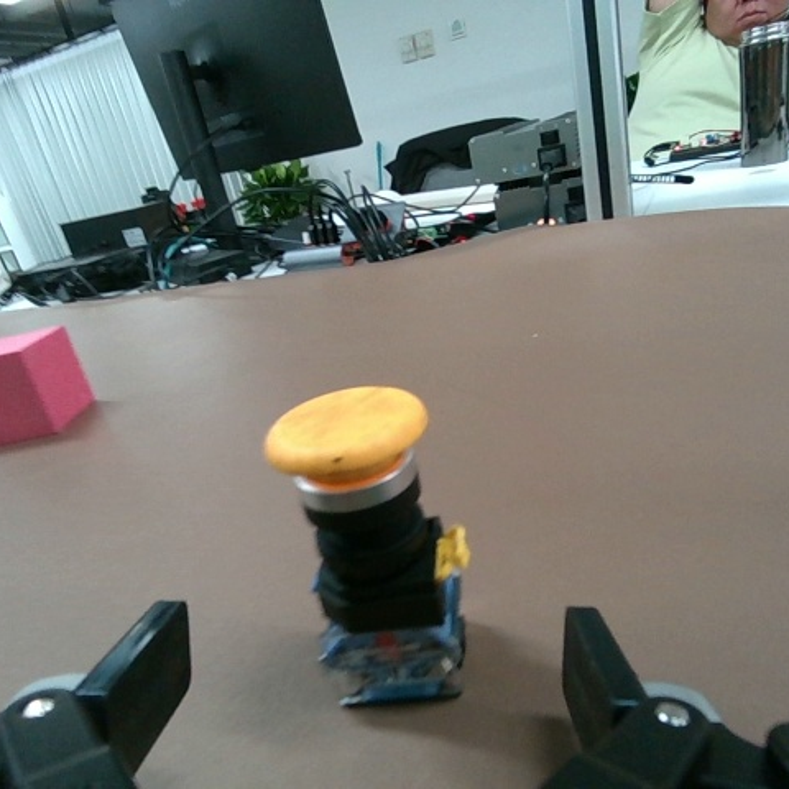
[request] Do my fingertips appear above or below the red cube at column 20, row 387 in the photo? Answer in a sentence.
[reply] In the photo, the fingertips are below the red cube at column 20, row 387.
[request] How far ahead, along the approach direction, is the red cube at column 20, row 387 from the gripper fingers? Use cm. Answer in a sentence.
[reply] The remaining forward travel before the fingers are even with the red cube at column 20, row 387 is 24.3 cm.
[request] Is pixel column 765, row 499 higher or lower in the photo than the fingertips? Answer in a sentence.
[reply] In the photo, pixel column 765, row 499 appears higher than the fingertips.
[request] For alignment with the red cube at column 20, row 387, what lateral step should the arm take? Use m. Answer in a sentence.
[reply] The lateral offset of the red cube at column 20, row 387 from the gripper fingertips is 0.243 m left.
